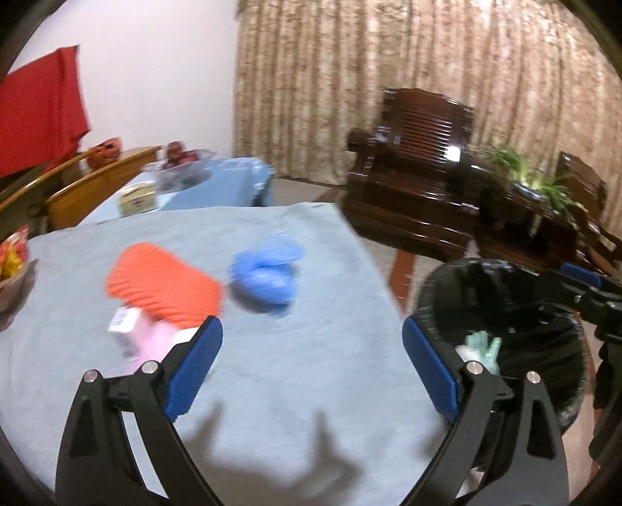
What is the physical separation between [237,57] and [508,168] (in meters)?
2.692

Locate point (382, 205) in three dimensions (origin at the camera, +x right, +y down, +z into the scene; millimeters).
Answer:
(380, -274, 1260)

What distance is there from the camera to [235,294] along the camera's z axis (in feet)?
1.026

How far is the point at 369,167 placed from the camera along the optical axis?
49.48 inches

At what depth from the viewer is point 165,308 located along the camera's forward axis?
0.721 feet

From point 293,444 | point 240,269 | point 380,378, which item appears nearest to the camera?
point 293,444

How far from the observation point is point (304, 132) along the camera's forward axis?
79.88 inches

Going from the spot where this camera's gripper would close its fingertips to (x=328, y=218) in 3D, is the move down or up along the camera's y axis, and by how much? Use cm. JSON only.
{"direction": "up", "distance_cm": 11.1}

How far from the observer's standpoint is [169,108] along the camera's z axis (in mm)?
1406

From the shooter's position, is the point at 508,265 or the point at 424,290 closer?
the point at 424,290

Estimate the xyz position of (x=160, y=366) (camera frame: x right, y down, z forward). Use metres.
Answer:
(-0.052, 0.037, 0.062)

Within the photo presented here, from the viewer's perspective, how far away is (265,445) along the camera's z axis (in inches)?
6.32

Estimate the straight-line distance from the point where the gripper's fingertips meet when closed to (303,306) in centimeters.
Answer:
17.6

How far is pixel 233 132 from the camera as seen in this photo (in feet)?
7.361

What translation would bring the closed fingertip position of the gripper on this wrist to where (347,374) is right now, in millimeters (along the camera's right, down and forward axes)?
(35, 88, 93)

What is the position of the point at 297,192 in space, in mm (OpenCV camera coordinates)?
(-136, -543, 1997)

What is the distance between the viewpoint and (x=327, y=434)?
172 mm

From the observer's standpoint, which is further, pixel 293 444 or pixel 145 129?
pixel 145 129

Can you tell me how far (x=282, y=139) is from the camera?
212.1 centimetres

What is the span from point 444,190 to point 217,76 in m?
2.238

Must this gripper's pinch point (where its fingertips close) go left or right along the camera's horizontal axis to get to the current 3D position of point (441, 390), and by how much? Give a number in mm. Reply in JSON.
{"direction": "right", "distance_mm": 44}

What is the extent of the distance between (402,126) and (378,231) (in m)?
0.853

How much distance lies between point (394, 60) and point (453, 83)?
1.633 feet

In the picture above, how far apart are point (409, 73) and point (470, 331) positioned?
1878 mm

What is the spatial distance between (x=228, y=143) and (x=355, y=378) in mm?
2595

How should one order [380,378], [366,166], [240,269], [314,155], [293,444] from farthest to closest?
1. [314,155]
2. [366,166]
3. [240,269]
4. [380,378]
5. [293,444]

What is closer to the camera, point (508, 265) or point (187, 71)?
point (508, 265)
